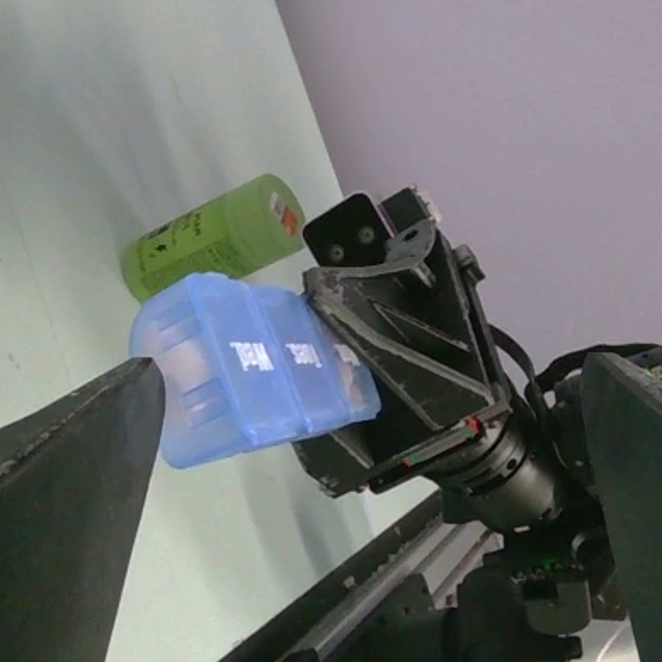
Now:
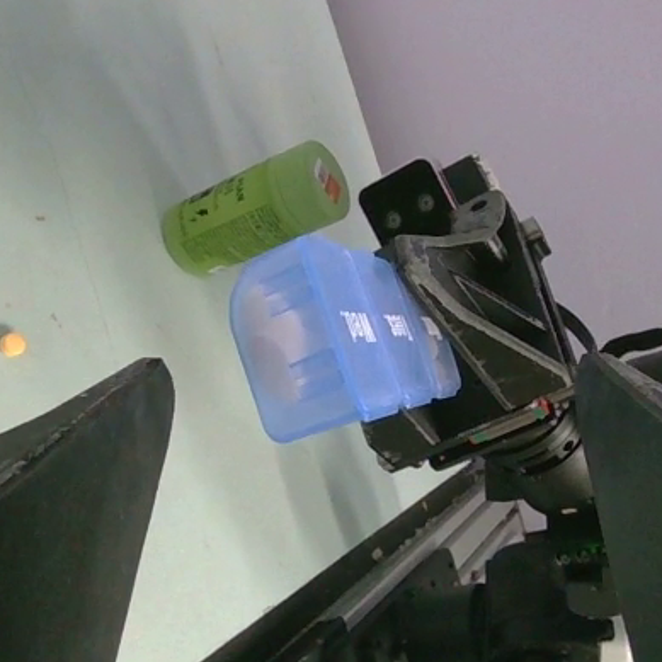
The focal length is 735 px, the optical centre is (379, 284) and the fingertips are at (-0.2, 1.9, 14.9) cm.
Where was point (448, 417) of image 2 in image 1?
[379, 440]
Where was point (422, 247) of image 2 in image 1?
[336, 278]
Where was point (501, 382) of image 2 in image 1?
[425, 403]
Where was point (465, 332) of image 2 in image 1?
[382, 357]
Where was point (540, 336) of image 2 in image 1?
[463, 357]
